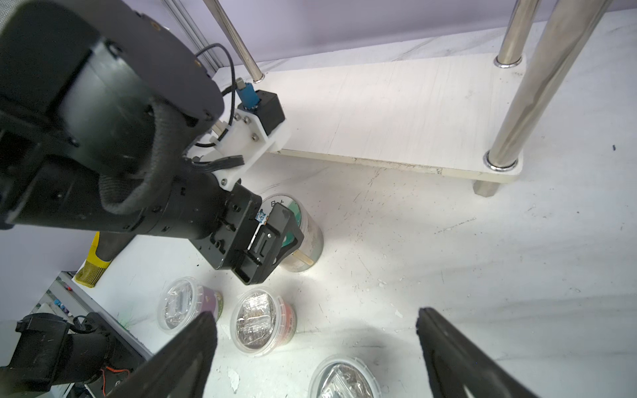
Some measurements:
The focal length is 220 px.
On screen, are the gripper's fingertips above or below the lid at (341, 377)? above
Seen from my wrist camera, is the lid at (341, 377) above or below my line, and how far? down by 15.4 centimeters
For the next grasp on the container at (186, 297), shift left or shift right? left
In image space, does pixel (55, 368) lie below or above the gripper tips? below
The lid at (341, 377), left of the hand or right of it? right
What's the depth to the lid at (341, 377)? about 21.3 centimeters
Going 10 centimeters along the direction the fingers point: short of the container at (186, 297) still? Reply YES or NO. YES
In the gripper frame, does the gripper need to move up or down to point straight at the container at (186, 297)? down
